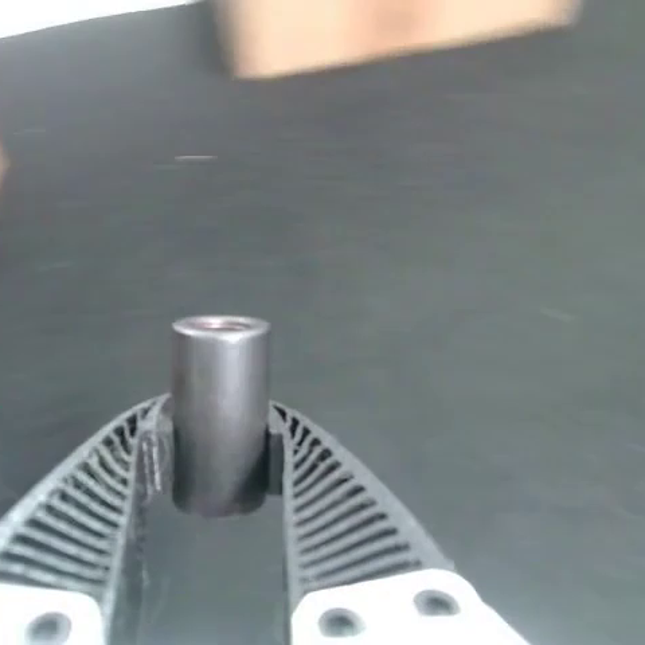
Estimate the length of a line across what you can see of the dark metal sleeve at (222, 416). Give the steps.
Real size ≈ 2.0 cm
Opposite edges: (172, 416), (268, 416)
Apparent size = 268 - 172 = 96 px
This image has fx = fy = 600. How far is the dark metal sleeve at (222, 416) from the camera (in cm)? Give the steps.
Distance from the camera = focal length · real size / apparent size = 600 · 2.0 / 96 = 12.5 cm
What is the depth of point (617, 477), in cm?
20.1
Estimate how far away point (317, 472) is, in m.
0.108
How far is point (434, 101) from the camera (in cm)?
34.0
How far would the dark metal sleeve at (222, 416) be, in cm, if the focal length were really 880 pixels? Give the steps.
Distance from the camera = focal length · real size / apparent size = 880 · 2.0 / 96 = 18.3 cm
